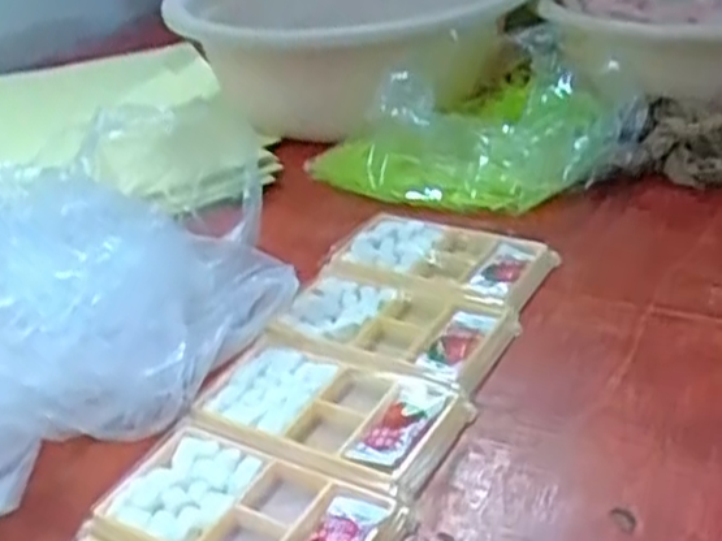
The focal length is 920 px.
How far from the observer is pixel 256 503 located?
0.43 m

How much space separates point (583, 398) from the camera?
480 mm

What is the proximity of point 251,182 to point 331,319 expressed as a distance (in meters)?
0.14

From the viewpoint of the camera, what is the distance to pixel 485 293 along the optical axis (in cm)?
55.9

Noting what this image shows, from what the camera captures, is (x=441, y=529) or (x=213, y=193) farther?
(x=213, y=193)

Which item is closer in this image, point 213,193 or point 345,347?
point 345,347

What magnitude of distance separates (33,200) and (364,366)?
0.21 metres

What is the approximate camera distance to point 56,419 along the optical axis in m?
0.48

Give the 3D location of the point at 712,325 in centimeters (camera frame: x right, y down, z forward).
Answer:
(20.0, 3.2, 52.5)

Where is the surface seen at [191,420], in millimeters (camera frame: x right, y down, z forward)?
(-89, 79, 484)

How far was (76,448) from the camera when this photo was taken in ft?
1.59

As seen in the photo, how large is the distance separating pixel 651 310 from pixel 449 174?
19.3cm

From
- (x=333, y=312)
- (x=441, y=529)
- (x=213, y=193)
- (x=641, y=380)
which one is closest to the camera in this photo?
(x=441, y=529)

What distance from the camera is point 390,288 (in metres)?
0.57

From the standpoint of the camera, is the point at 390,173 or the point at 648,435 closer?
the point at 648,435

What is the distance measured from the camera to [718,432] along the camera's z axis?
1.483 feet

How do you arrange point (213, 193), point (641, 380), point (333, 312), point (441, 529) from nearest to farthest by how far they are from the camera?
point (441, 529)
point (641, 380)
point (333, 312)
point (213, 193)

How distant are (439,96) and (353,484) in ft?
1.30

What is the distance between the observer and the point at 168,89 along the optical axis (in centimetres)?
98.1

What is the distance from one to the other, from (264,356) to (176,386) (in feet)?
0.18

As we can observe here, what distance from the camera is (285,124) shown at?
78.1 centimetres

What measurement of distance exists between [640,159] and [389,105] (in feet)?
0.61

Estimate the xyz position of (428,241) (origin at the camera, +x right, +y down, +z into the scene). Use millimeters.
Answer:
(46, -20, 626)
